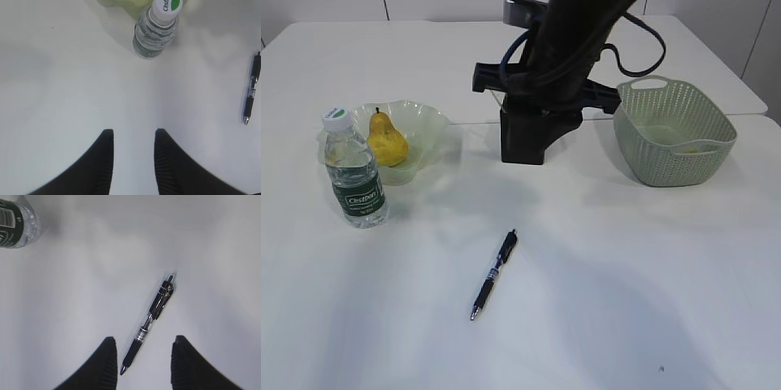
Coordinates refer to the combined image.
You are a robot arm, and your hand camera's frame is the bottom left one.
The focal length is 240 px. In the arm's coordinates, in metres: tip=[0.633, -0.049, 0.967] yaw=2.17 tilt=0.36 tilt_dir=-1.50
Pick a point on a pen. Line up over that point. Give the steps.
Pen: at (152, 320)
Where the gripper would land: (184, 281)
Gap right in the image ≈ -0.036 m
Gap up in the image ≈ -0.051 m
Image right, in the arm's axes = (cos(yaw), sin(yaw)) = (cos(2.17), sin(2.17)) = (-0.564, 0.826)
Image up, in the arm's axes = (-sin(yaw), cos(yaw)) = (-0.826, -0.564)
Move = gap right × image right + gap up × image up = -0.036 × (-0.564, 0.826) + (-0.051) × (-0.826, -0.564) = (0.062, -0.001) m
Target = tip + move = (0.633, -0.049) + (0.062, -0.001) = (0.695, -0.050) m
Distance to move = √(0.062² + (-0.001)²) = 0.062 m
Lined up already (within 0.02 m)? 0.062 ≥ 0.02, so no
